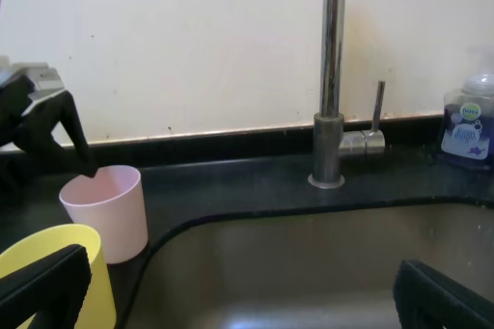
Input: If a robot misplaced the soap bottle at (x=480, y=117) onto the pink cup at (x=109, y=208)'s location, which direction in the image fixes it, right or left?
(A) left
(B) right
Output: B
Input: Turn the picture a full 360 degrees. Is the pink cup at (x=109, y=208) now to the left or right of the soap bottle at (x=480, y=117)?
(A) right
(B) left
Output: B
